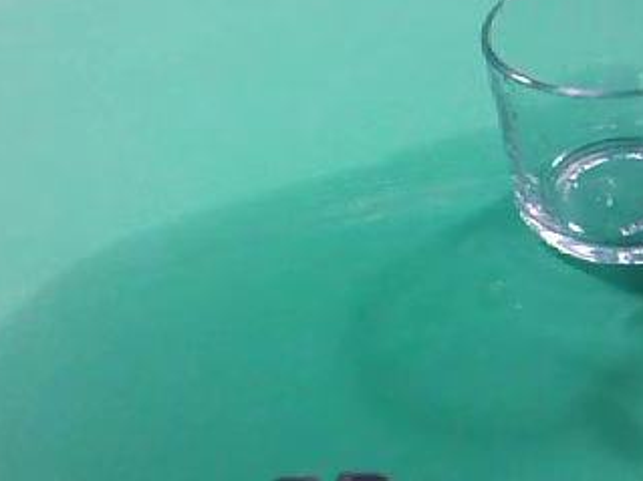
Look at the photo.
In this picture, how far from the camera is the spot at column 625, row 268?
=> 0.335 metres
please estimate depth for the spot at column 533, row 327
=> 0.326 metres
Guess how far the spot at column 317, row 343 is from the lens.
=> 0.339 metres
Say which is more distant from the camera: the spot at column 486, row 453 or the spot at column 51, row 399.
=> the spot at column 51, row 399
